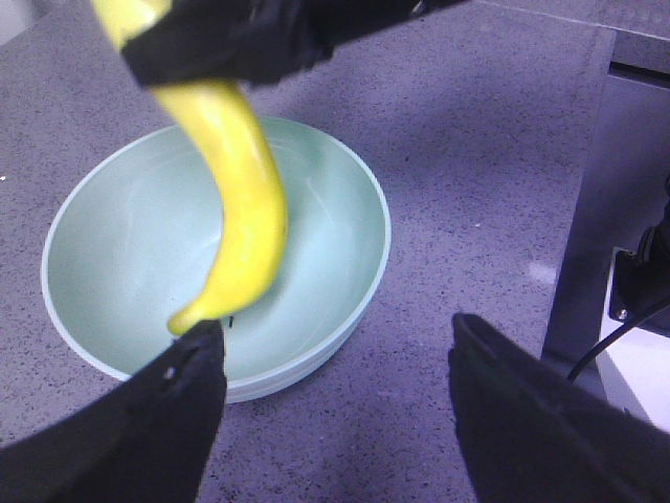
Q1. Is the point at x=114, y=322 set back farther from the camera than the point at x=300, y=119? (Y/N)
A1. N.

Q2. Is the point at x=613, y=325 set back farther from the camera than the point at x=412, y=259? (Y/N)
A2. Y.

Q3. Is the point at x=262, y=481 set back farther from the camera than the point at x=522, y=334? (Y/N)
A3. N.

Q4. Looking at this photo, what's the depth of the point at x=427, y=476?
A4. 30.2cm.

